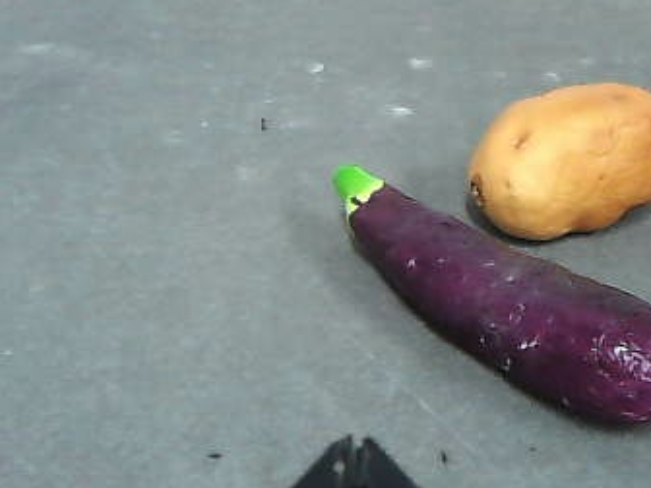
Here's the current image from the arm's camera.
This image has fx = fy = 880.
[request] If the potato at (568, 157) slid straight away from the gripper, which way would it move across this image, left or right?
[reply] Right
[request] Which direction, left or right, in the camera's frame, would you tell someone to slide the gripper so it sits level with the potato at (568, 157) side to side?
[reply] Right
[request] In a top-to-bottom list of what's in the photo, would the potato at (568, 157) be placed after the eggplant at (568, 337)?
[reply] No
